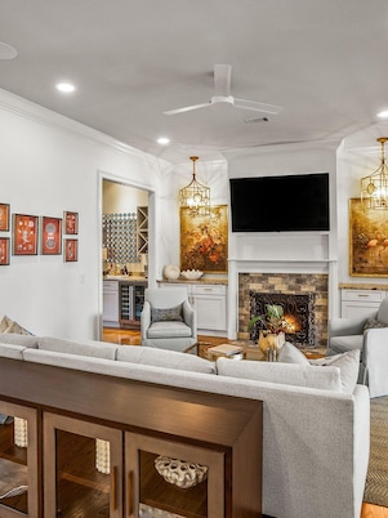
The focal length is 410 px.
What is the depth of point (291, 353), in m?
2.37
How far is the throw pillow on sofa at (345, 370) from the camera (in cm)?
220.7
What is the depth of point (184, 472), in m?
1.61
